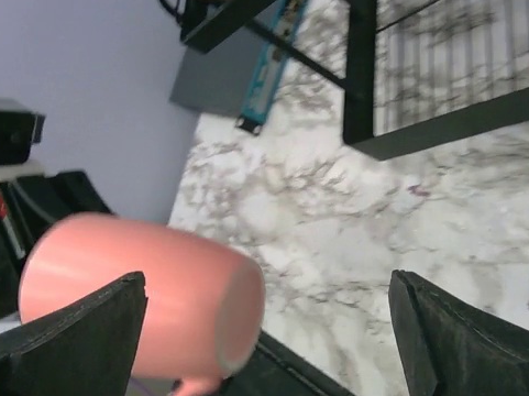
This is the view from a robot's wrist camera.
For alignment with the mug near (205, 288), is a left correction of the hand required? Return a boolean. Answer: true
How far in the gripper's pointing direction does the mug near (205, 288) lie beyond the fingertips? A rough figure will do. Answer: About 1 in, forward only.
